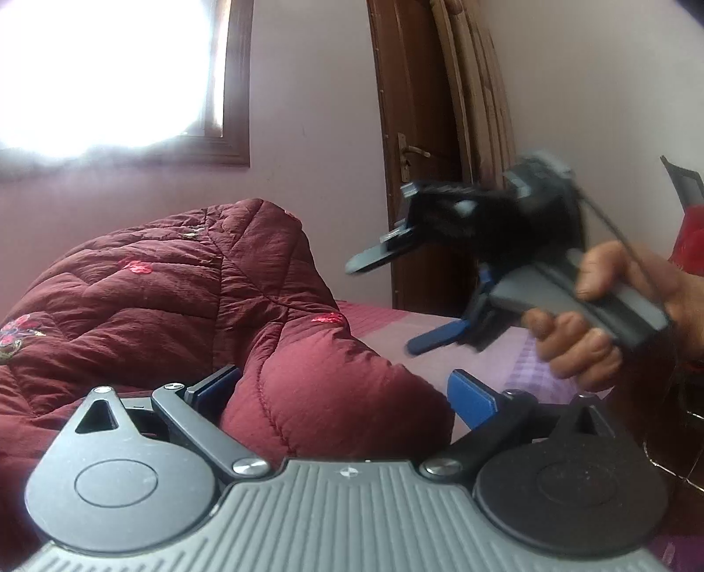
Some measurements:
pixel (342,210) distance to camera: 36 in
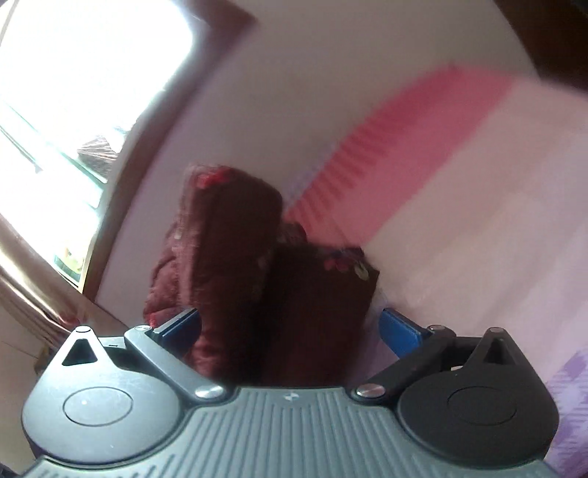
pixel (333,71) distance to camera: 24 in
